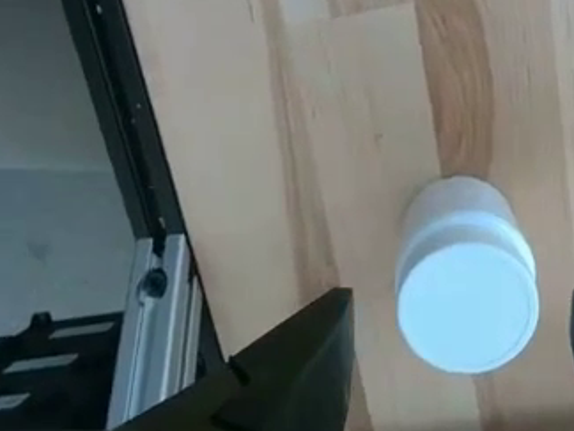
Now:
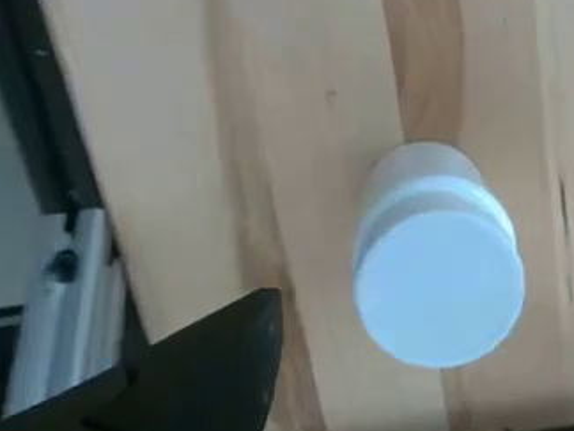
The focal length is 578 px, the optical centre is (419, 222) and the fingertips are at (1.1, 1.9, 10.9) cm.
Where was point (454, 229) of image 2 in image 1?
[479, 258]
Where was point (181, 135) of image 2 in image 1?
[251, 172]
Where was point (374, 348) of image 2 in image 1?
[414, 356]
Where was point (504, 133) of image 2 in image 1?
[529, 168]
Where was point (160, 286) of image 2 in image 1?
[230, 302]
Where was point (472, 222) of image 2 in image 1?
[494, 253]
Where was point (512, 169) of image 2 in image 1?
[537, 199]
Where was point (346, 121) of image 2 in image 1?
[390, 160]
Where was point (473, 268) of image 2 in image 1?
[495, 291]
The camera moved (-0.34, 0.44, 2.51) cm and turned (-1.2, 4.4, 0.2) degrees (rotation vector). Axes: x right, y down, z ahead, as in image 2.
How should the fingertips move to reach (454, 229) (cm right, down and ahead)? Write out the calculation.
In image 1: (479, 258)
Lens distortion: small
Corrected for the turn = (479, 258) rotated by (1.2, -4.4, -0.2) degrees = (434, 246)
Parallax in x = 434 − 454 = -20 px
Pixels from centre = 434 − 419 = 15 px
Depth = (focal length × move right − pixels from centre × move ahead) / parallax = (578 × (-0.34) − 15 × 2.51) / (-20) = (-196.52 − 37.65) / (-20) = -234.17 / (-20) = 11.7 cm
Right of the camera = (x − centre x) × depth / focal length = (454 − 419) × 11.7 / 578 = 0.7 cm
Down from the camera = (y − centre y) × depth / focal length = (229 − 222) × 11.7 / 578 = 0.1 cm
From the fingertips = (right, down, depth) − fingertips = (0.7, 0.1, 11.7) − (1.1, 1.9, 10.9) = (-0.4, -1.8, 0.8) cm
Between the fingers? maybe
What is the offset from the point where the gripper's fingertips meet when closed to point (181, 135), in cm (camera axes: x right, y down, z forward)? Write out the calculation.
In image 1: (251, 172)
Lens distortion: small
Corrected for the turn = (251, 172) rotated by (1.2, -4.4, -0.2) degrees = (201, 159)
Parallax in y = 159 − 135 = 24 px
Pixels from centre = 159 − 222 = -63 px
Depth = (focal length × move down − pixels from centre × move ahead) / parallax = (578 × 0.44 − (-63) × 2.51) / 24 = (254.32 − (-158.13)) / 24 = 412.45 / 24 = 17.2 cm
Right of the camera = (x − centre x) × depth / focal length = (181 − 419) × 17.2 / 578 = -7.1 cm
Down from the camera = (y − centre y) × depth / focal length = (135 − 222) × 17.2 / 578 = -2.6 cm
From the fingertips = (right, down, depth) − fingertips = (-7.1, -2.6, 17.2) − (1.1, 1.9, 10.9) = (-8.2, -4.5, 6.3) cm
Between the fingers? no
